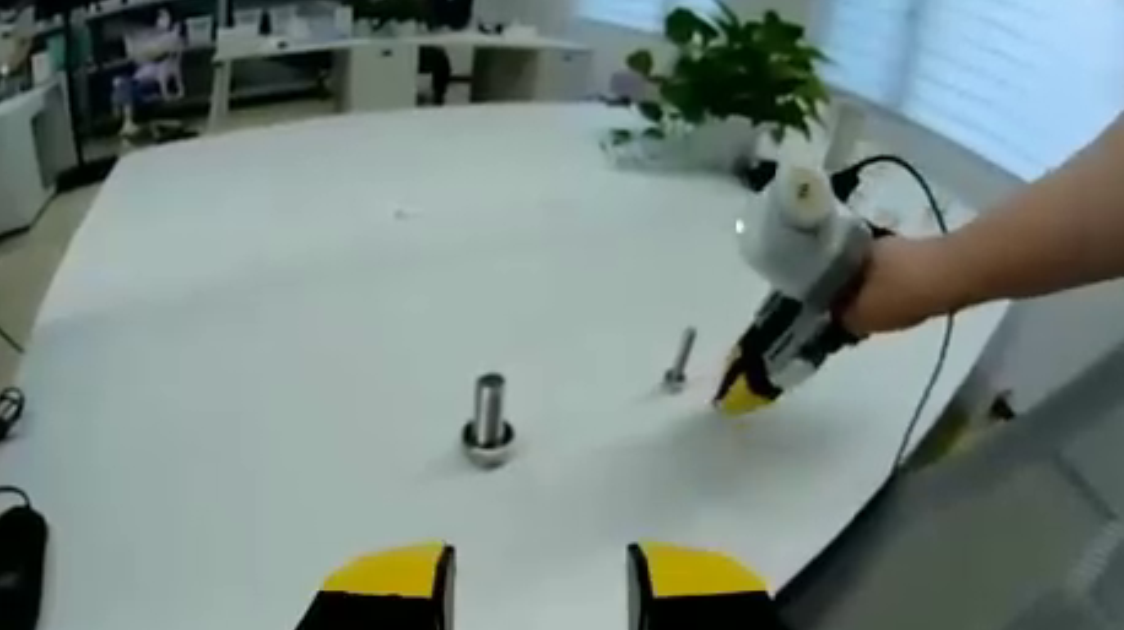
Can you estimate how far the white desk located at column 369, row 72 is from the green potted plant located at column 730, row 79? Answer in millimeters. 2355 mm
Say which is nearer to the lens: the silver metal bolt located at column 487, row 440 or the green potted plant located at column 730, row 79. The silver metal bolt
